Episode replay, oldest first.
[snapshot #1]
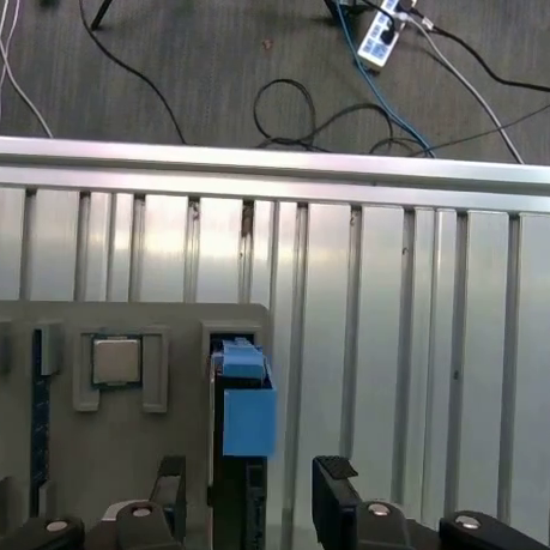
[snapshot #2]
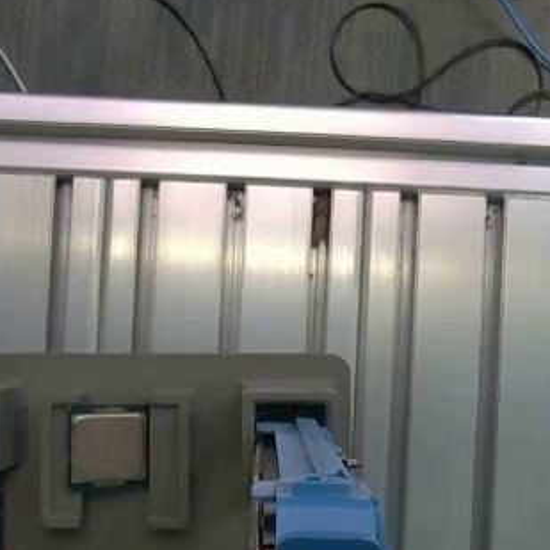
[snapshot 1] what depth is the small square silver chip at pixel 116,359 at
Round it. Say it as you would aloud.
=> thirteen inches
